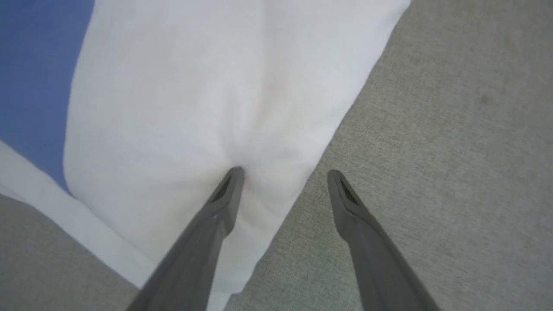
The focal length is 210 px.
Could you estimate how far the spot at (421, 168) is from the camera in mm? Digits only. 115
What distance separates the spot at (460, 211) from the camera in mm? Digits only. 115
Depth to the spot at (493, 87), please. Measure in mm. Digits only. 119
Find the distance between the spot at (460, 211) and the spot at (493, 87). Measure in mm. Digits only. 75
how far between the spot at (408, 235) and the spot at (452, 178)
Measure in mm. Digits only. 40
